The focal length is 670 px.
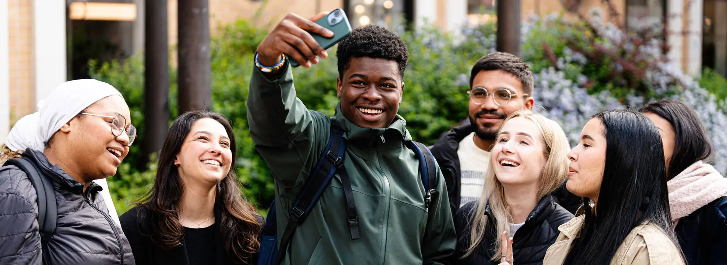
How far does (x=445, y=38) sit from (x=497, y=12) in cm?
263

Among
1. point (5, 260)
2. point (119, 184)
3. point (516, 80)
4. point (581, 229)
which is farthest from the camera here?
point (119, 184)

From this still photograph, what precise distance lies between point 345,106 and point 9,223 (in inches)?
52.1

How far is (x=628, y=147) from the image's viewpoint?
245 centimetres

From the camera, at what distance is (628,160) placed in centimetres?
244

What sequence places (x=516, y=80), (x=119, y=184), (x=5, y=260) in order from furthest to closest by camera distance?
(x=119, y=184) → (x=516, y=80) → (x=5, y=260)

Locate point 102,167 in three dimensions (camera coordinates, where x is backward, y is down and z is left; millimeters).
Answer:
(-2666, 139, 1036)

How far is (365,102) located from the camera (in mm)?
2797

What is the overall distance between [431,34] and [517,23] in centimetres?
287

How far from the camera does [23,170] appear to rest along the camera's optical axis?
7.93 feet

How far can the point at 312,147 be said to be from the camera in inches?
106

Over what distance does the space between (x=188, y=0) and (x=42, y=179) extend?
2909mm

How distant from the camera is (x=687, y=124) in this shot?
10.7 feet

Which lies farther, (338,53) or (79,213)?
(338,53)

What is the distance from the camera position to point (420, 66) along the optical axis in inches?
302

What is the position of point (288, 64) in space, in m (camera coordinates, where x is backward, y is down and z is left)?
(-2.40, -0.24, 0.27)

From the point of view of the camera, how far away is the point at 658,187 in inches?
96.4

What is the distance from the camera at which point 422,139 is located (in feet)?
22.6

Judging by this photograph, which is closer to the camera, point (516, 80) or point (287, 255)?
point (287, 255)

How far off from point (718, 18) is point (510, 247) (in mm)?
13036

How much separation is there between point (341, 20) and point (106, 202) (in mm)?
1499

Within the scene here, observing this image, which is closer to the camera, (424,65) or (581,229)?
(581,229)

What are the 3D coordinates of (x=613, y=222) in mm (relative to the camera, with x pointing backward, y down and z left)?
(-2453, 329, -914)
